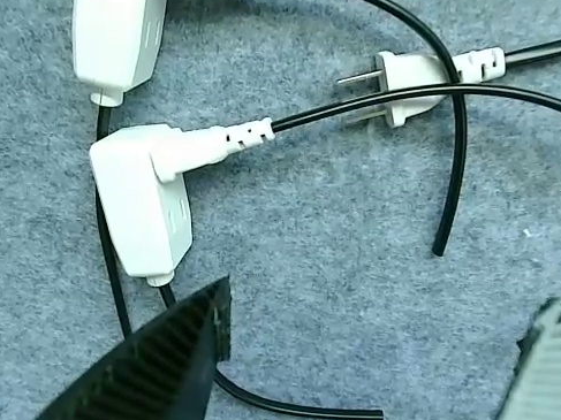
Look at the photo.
Pick the nearer of the loose two-prong plug at x=406, y=76 and the spot at x=294, y=233.
a. the spot at x=294, y=233 b. the loose two-prong plug at x=406, y=76
Answer: b
Pick the nearer of the spot at x=78, y=142 and the spot at x=387, y=77.
a. the spot at x=387, y=77 b. the spot at x=78, y=142
Answer: a
What distance is the spot at x=422, y=104 from the camera at?
a. 0.036 m b. 0.171 m c. 0.079 m d. 0.373 m
Answer: b
Distance from the spot at x=446, y=227 to the loose two-prong plug at x=406, y=76?
a. 0.137 m b. 0.089 m c. 0.038 m d. 0.058 m
Answer: d
What's the distance from my viewpoint to the spot at x=96, y=106?
a. 0.186 m b. 0.282 m c. 0.428 m
Answer: a
what depth is the spot at x=446, y=227 at
a. 0.093 m b. 0.192 m
Answer: b
Camera distance of the spot at x=450, y=181?
a. 0.325 m b. 0.184 m
Answer: b
